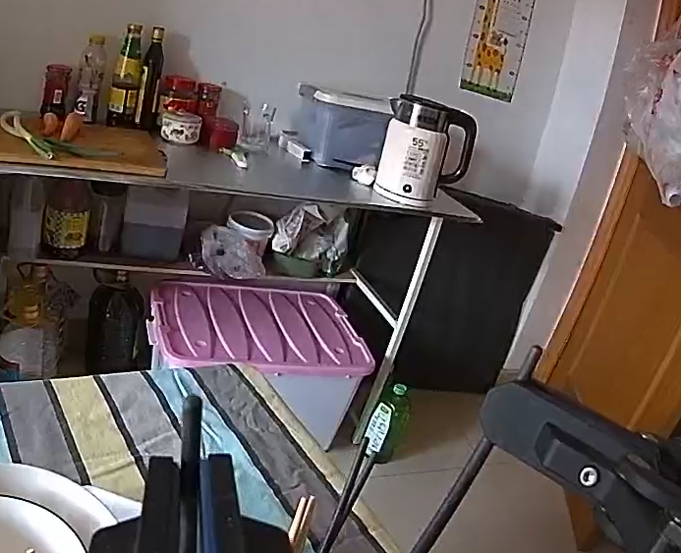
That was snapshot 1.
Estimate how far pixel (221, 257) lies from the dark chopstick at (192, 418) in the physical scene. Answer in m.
The distance is about 1.45m.
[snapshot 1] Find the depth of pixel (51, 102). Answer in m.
Somewhere near 1.31m.
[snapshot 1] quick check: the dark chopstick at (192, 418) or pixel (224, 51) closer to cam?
The dark chopstick at (192, 418), I think.
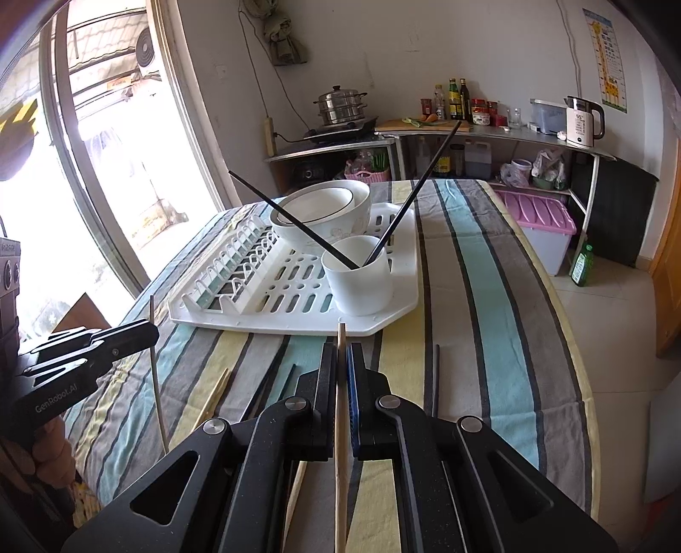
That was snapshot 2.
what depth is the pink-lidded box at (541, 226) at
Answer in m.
Looks like 0.93m.
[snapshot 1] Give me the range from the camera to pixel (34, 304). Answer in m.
Maybe 1.34m.
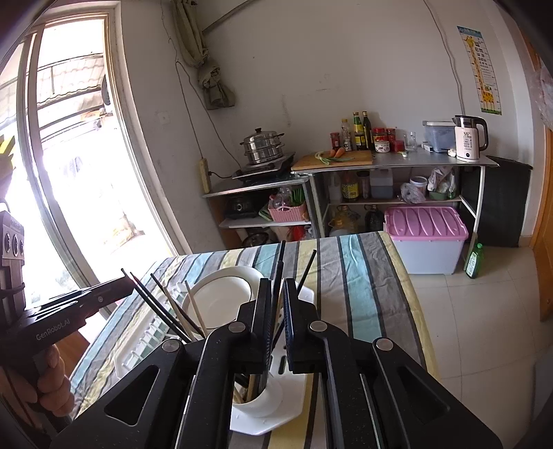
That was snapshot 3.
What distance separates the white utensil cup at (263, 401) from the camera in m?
About 0.18m from the camera.
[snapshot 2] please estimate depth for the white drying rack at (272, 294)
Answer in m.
0.35m.
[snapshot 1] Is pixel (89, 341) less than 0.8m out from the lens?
no
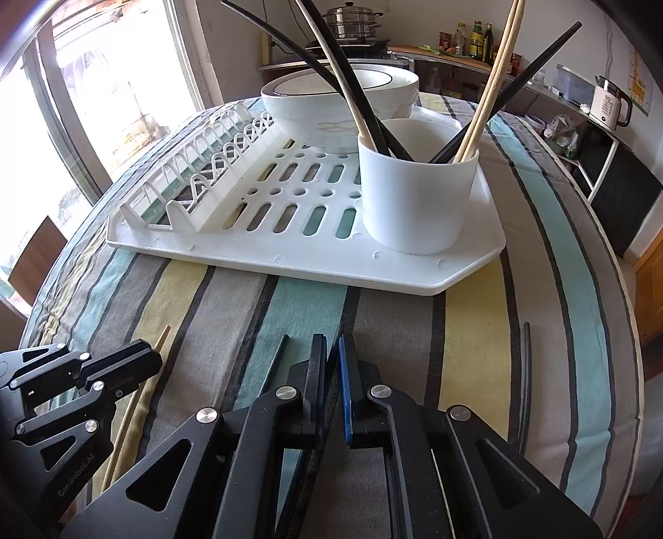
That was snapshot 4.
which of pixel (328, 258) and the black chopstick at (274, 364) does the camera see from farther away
It would be pixel (328, 258).
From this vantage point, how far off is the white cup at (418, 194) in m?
Roughly 0.11m.
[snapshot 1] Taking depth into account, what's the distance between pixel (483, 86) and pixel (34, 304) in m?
roughly 1.49m
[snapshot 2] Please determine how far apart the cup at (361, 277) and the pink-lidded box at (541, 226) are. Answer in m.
Roughly 1.18m in a straight line.
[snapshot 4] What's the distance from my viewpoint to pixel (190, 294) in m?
Roughly 0.16m from the viewpoint.
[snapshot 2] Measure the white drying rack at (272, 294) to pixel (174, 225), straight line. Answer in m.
My estimate is 3.58m.
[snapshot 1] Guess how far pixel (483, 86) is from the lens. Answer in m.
Approximately 1.86m.
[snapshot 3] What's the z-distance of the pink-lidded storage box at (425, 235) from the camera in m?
Close to 0.95m.
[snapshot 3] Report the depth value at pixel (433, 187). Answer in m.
1.06m or so.
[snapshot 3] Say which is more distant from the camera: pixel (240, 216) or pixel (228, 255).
Pixel (240, 216) is further.
